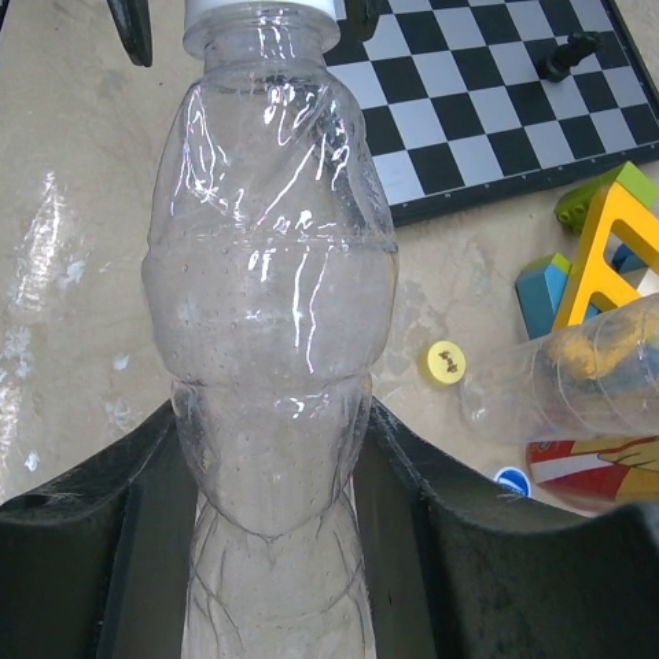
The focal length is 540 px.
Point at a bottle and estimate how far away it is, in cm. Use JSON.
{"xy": [623, 374], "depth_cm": 23.7}
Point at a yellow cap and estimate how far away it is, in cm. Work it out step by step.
Pixel: (444, 364)
Edge pixels: (428, 347), (459, 378)
Apparent span = √((459 − 428)² + (378 − 347)²) = 44 px
Physical span ≈ 2.9 cm
Depth = focal length × physical span ÷ apparent span = 540 × 2.9 ÷ 44 = 35.6 cm
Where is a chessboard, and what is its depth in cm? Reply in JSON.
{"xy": [468, 129], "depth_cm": 39.1}
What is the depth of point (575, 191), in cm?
41.2
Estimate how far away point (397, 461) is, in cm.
9.3
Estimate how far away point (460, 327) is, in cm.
37.6
